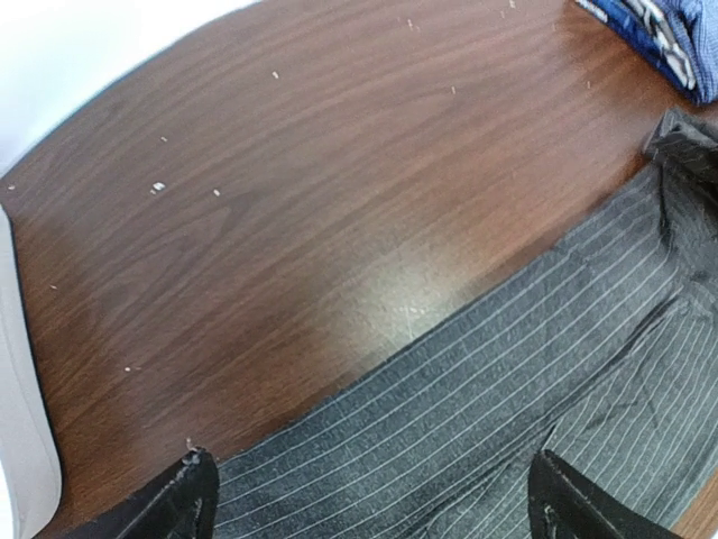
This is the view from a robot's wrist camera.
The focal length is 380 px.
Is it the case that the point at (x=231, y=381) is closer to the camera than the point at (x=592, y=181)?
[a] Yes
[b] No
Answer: a
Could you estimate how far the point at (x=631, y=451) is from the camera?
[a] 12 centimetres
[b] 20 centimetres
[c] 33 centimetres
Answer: b
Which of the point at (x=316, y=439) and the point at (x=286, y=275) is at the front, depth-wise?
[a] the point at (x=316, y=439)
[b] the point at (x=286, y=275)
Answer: a
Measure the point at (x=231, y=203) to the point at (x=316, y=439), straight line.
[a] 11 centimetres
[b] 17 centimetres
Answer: b
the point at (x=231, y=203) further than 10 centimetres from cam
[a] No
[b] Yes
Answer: b
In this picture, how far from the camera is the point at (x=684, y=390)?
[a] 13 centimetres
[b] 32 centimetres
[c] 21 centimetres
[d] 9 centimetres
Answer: c
